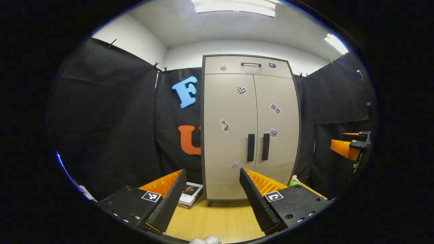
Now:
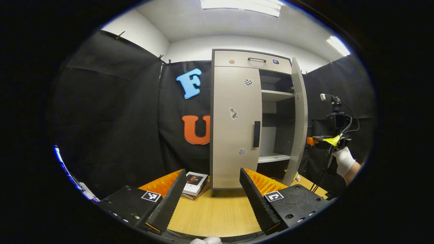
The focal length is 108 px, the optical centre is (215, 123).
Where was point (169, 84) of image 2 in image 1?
[165, 93]
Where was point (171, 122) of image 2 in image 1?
[167, 131]
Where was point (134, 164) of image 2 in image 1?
[131, 173]
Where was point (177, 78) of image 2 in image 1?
[173, 87]
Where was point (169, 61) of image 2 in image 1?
[165, 68]
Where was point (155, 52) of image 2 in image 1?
[150, 60]
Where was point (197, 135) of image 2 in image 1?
[194, 145]
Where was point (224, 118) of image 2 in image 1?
[215, 130]
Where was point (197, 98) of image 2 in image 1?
[193, 107]
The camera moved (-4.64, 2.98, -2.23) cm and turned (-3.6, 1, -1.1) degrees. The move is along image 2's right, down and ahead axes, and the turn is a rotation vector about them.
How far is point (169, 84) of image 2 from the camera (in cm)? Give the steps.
Same point in image 1: (165, 93)
Lens distortion: too large to triangulate
Depth by eye ≈ 91.3 cm
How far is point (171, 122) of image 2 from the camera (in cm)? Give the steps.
Same point in image 1: (167, 131)
Lens distortion: small
Corrected for the turn = (167, 131) rotated by (3.6, -1, 1.1) degrees = (165, 123)
Shift in x = 165 - 171 = -6 px, too small to triangulate
Depth by eye ≈ 91.5 cm
